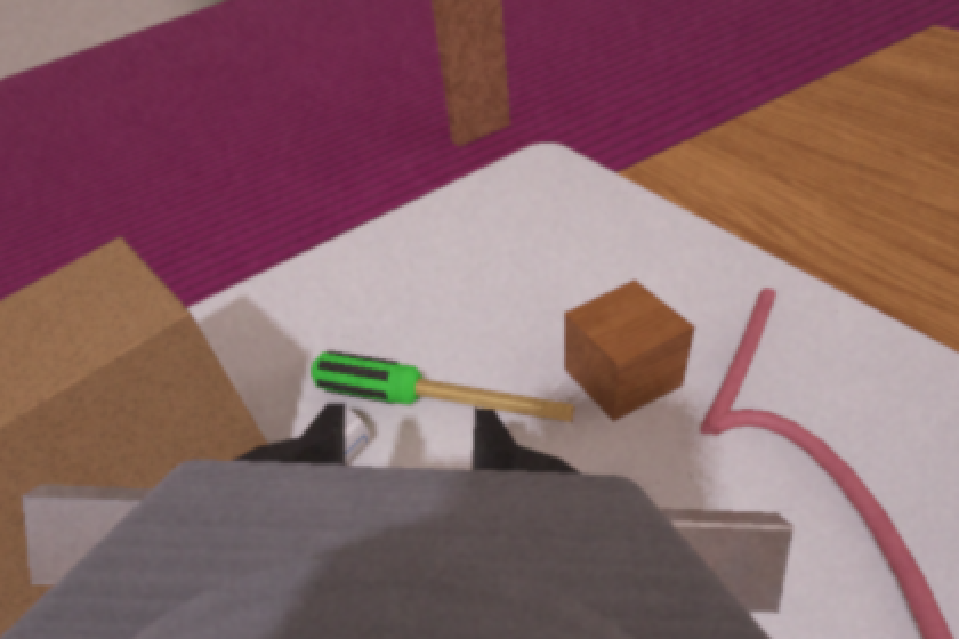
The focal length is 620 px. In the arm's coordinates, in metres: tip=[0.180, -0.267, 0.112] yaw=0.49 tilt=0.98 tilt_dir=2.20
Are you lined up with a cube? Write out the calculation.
Cube: pixel (626, 348)
Going straight down, the gripper lands at: (440, 538)
Error right in the picture ≈ 0.067 m
Error up in the picture ≈ 0.049 m
Picture right, in the arm's axes = (cos(yaw), sin(yaw)) = (cos(0.49), sin(0.49)) = (0.882, 0.471)
Picture up, in the arm's axes = (-sin(yaw), cos(yaw)) = (-0.471, 0.882)
Move = error right · picture right + error up · picture up = 0.067 · (0.882, 0.471) + 0.049 · (-0.471, 0.882) = (0.036, 0.075) m
Target = tip + move = (0.180, -0.267) + (0.036, 0.075) = (0.216, -0.192) m
Distance to move = √(0.036² + 0.075²) = 0.083 m
Lined up (within 0.02 m)? 0.083 ≥ 0.02, so no
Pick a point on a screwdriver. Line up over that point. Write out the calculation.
Screwdriver: pixel (412, 389)
Going straight down, the gripper lands at: (440, 538)
Error right in the picture ≈ -0.009 m
Error up in the picture ≈ 0.056 m
Picture right, in the arm's axes = (cos(yaw), sin(yaw)) = (cos(0.49), sin(0.49)) = (0.882, 0.471)
Picture up, in the arm's axes = (-sin(yaw), cos(yaw)) = (-0.471, 0.882)
Move = error right · picture right + error up · picture up = -0.009 · (0.882, 0.471) + 0.056 · (-0.471, 0.882) = (-0.034, 0.045) m
Target = tip + move = (0.180, -0.267) + (-0.034, 0.045) = (0.146, -0.222) m
Distance to move = √((-0.034)² + 0.045²) = 0.056 m
Lined up before moving (within 0.02 m)? 0.056 ≥ 0.02, so no
